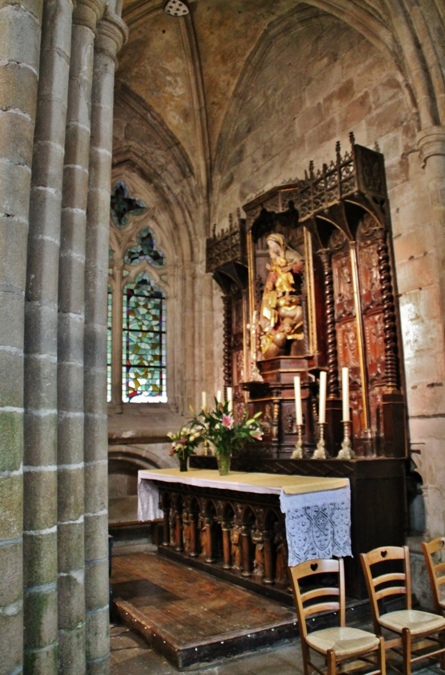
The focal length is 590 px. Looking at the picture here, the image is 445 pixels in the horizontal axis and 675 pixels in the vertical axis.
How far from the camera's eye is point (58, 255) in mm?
3303

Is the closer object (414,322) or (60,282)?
(60,282)

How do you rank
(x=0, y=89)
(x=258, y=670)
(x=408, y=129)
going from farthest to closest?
(x=408, y=129), (x=258, y=670), (x=0, y=89)

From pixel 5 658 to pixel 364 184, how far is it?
5690 mm

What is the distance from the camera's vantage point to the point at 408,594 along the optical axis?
13.7 ft

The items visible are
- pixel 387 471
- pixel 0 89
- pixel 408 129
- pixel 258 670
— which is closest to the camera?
pixel 0 89

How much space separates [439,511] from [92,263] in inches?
165

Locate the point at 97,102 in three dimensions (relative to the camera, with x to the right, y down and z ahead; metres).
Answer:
(-0.83, -1.56, 3.93)

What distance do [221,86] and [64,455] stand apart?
333 inches

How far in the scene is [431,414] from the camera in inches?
237

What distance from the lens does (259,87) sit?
31.7 feet

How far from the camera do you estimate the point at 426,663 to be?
415 cm

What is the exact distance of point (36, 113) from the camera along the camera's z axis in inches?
133

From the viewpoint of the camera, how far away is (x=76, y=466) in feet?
10.7

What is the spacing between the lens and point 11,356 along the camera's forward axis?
9.32 feet

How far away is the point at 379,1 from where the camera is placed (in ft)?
22.3

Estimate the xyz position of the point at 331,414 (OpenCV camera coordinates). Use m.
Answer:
(1.29, 0.91, 7.03)

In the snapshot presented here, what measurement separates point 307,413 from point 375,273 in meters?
1.89

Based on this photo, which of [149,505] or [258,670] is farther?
[149,505]

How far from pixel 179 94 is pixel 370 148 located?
4.38 metres

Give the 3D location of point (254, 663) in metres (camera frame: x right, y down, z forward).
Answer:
(0.23, 2.32, 4.22)

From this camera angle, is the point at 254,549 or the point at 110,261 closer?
the point at 254,549

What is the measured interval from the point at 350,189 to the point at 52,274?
4344 mm
